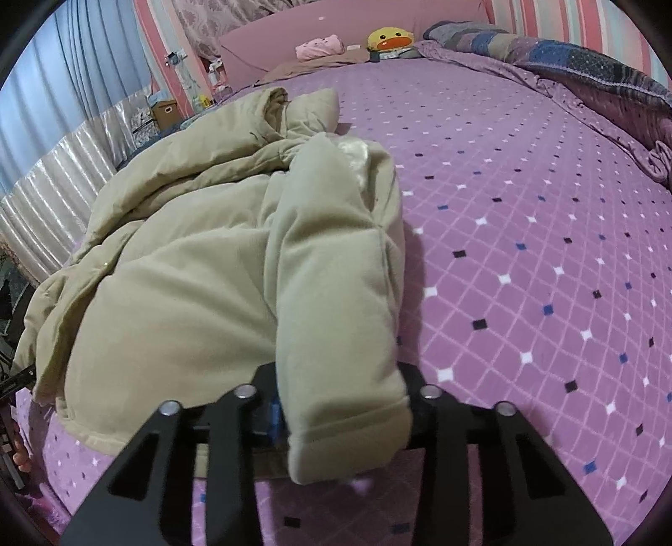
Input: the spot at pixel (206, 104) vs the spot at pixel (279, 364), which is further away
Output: the spot at pixel (206, 104)
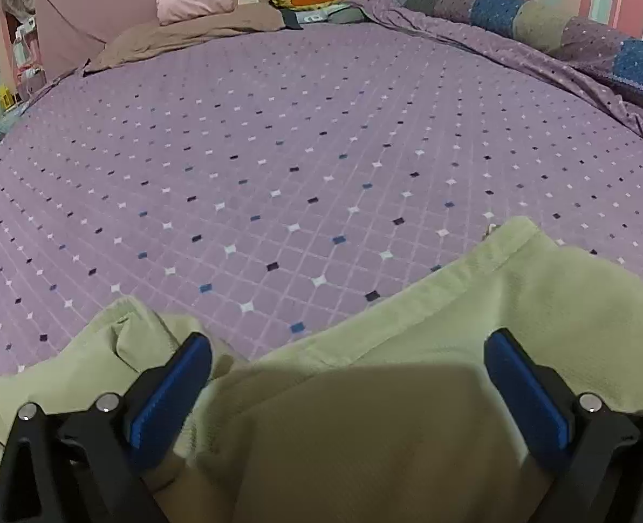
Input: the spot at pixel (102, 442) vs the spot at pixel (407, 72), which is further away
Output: the spot at pixel (407, 72)
